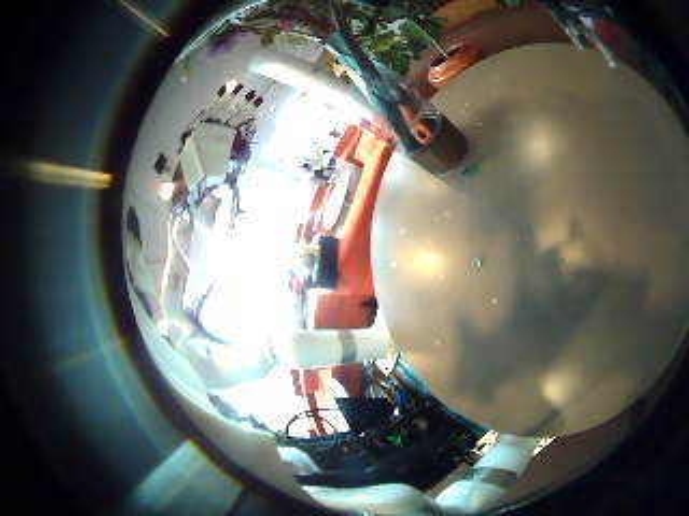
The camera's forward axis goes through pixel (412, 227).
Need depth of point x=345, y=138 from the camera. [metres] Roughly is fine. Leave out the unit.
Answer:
3.0
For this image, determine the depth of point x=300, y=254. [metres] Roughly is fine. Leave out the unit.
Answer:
1.1
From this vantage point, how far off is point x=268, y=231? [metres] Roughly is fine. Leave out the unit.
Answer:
3.7
